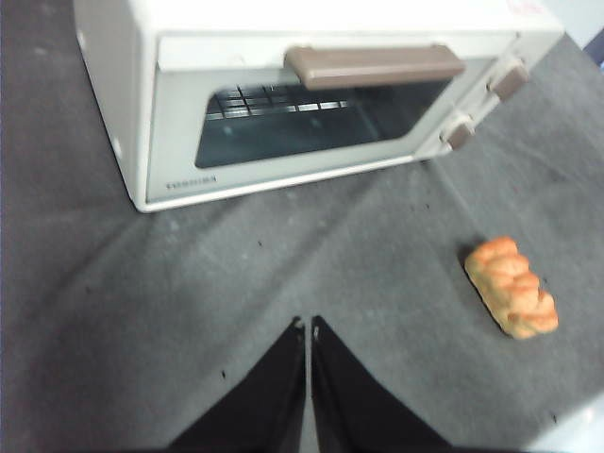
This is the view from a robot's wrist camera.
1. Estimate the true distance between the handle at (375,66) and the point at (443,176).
About 30.4 cm, straight-line.
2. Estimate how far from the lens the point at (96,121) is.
The depth is 40.5 cm.
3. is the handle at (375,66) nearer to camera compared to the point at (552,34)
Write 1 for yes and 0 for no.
1
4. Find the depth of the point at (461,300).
About 45.1 cm from the camera.
